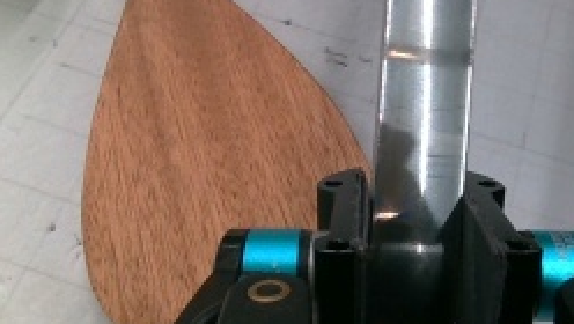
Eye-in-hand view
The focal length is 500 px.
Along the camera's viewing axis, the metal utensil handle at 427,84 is 90 millimetres out.
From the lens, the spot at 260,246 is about 80 millimetres away.
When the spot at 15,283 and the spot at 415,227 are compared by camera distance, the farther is the spot at 15,283.
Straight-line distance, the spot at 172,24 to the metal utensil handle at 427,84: 98 millimetres.
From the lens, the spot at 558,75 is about 154 millimetres away.
